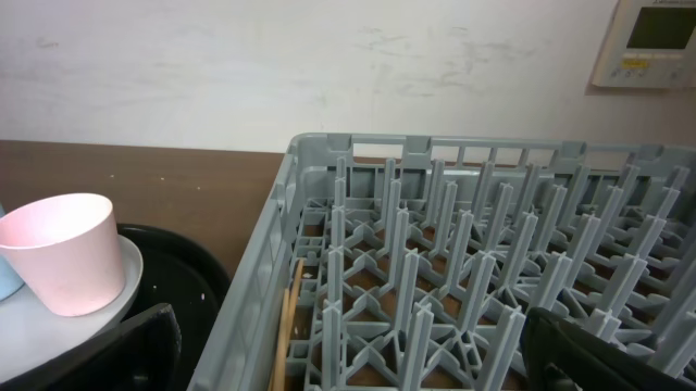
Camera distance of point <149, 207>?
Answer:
18 inches.
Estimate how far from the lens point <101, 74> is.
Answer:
23 inches.
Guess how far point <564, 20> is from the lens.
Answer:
20 inches.
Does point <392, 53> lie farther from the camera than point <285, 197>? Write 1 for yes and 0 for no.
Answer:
1
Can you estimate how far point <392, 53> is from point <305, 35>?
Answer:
5 inches.
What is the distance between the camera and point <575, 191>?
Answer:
17 inches.
